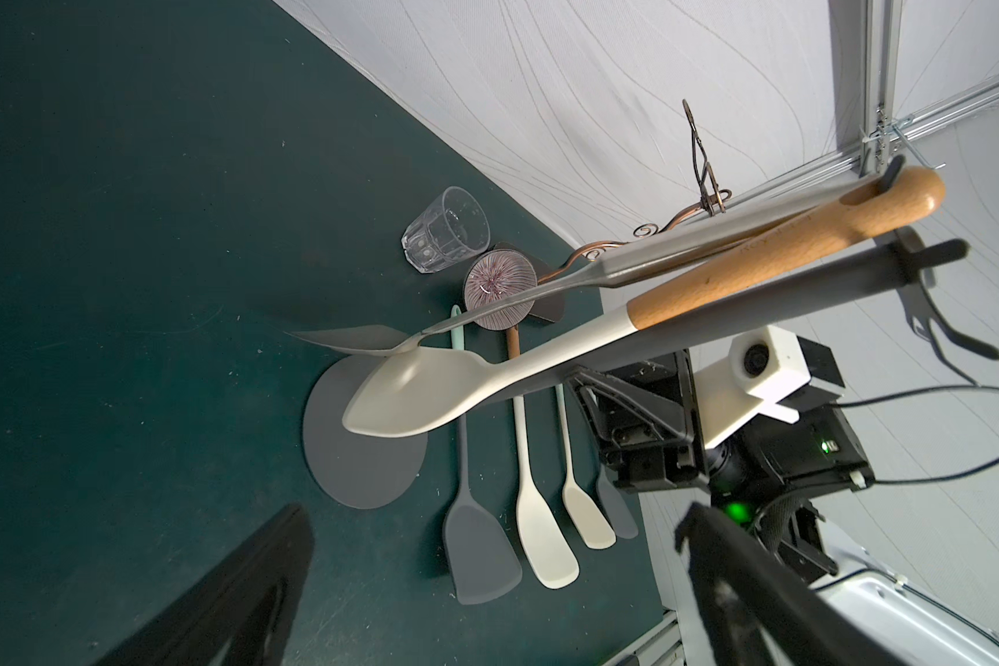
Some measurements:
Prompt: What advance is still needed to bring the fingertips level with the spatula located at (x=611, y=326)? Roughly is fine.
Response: about 12 centimeters

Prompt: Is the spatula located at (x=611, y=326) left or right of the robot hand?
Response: right

